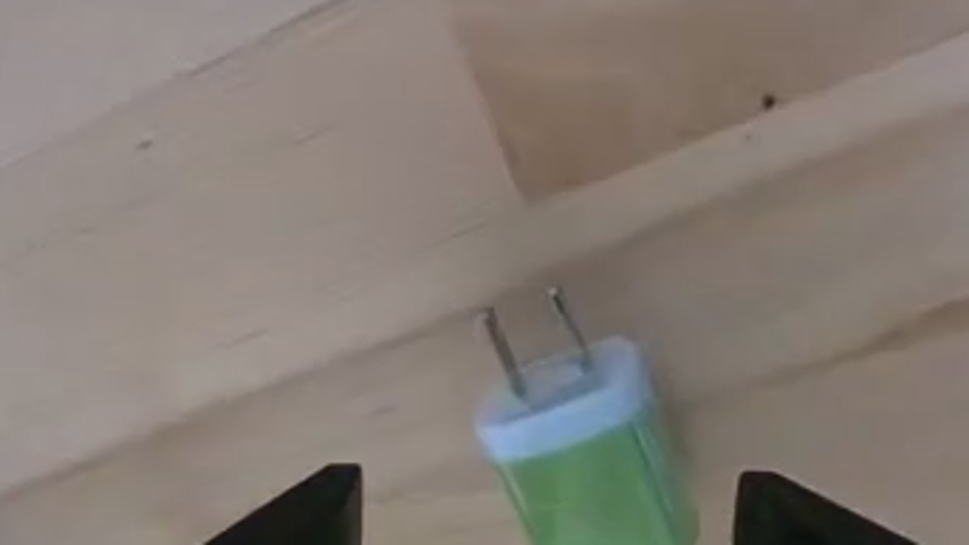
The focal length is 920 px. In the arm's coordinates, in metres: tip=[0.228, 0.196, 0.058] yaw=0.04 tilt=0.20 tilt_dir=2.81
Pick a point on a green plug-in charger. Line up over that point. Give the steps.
Green plug-in charger: pixel (591, 467)
Where the gripper would land: (571, 390)
Gap right in the picture: about 0.005 m
Gap up in the picture: about -0.012 m
Picture right, in the arm's axes = (cos(yaw), sin(yaw)) = (cos(0.04), sin(0.04)) = (0.999, 0.040)
Picture up, in the arm's axes = (-sin(yaw), cos(yaw)) = (-0.040, 0.999)
Move = gap right * picture right + gap up * picture up = 0.005 * (0.999, 0.040) + (-0.012) * (-0.040, 0.999) = (0.005, -0.012) m
Target = tip + move = (0.228, 0.196) + (0.005, -0.012) = (0.233, 0.184) m
Distance to move = sqrt(0.005^2 + (-0.012)^2) = 0.013 m
Lined up already (within 0.02 m)? 0.013 < 0.02, so yes
